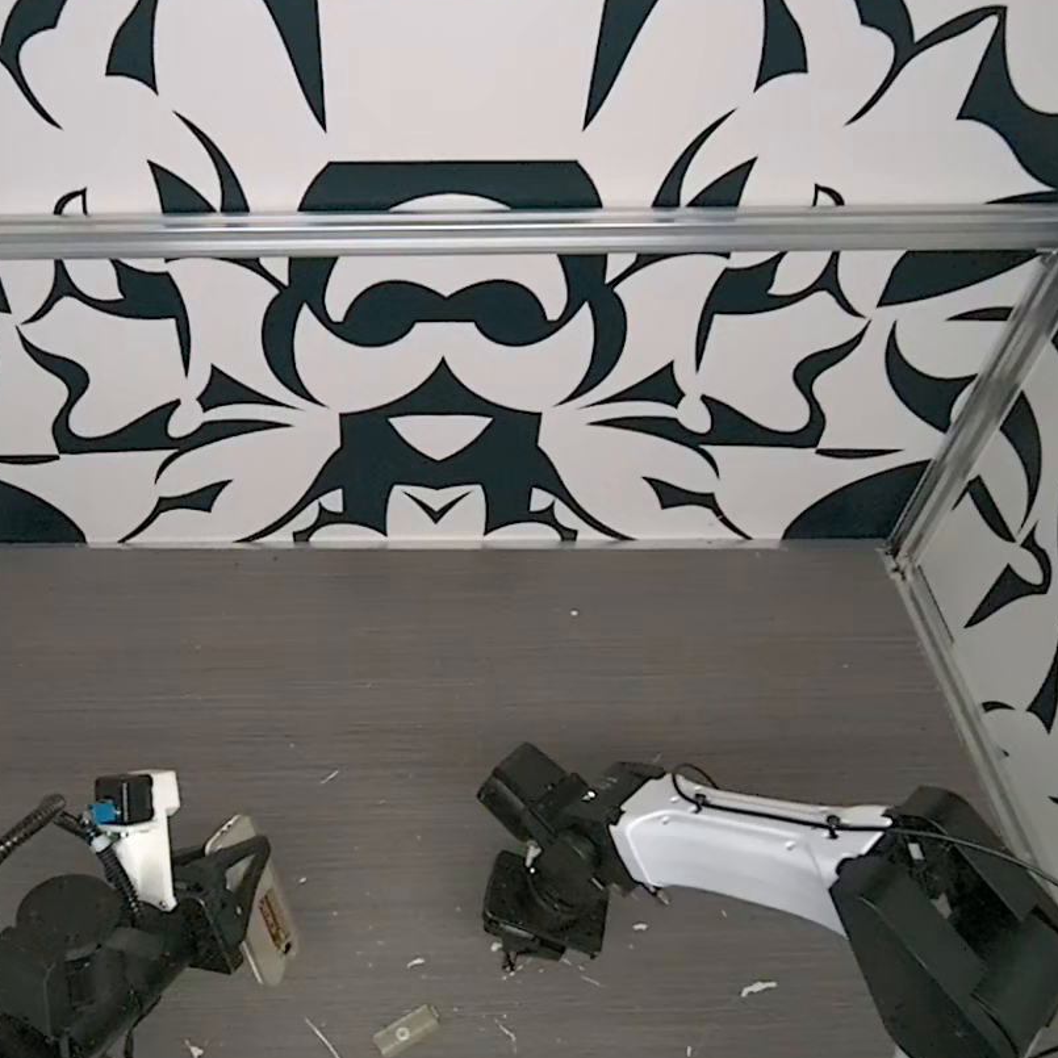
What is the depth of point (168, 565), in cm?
122.3
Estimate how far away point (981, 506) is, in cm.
114.6
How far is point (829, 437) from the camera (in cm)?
116.0
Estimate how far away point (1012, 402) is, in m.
1.081
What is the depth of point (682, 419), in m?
1.147
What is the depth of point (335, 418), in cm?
113.6
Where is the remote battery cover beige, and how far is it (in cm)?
(422, 1021), 86.6 cm
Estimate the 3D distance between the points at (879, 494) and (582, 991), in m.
0.732
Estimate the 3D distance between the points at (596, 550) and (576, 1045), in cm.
63.1
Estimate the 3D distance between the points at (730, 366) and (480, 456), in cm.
29.2
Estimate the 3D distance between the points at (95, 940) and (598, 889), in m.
0.381
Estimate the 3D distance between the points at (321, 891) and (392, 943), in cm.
8.5
